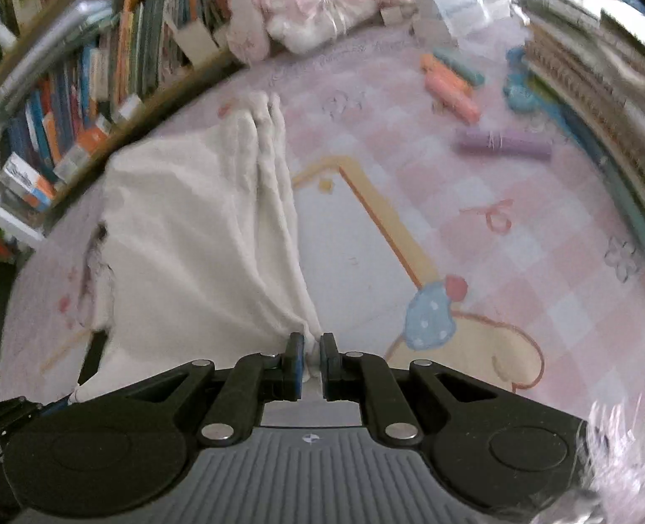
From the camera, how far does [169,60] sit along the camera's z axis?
427 millimetres

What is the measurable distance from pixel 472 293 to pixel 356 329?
71mm

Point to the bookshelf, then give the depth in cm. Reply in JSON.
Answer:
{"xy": [68, 112], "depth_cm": 40.2}

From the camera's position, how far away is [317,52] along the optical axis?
1.177 ft

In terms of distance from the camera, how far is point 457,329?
0.158 m

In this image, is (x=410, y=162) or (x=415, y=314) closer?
(x=415, y=314)

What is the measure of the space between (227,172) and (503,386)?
0.248m

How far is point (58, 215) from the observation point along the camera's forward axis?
0.531 meters

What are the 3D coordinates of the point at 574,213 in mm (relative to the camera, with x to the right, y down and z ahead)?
(166, -32, 155)

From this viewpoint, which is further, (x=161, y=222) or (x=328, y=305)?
(x=161, y=222)

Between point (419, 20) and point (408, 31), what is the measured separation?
4.8 centimetres

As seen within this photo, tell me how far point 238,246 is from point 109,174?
0.245 meters

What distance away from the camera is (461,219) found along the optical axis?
7.28 inches

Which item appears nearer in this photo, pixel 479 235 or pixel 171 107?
pixel 479 235

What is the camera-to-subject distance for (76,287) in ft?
1.091

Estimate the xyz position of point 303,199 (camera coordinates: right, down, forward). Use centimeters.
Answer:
(-1.4, -4.8, 23.7)

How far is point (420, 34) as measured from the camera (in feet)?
0.934

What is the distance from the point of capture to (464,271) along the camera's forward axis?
170 mm

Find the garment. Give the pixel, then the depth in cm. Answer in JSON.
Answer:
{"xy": [185, 238], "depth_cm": 21.8}
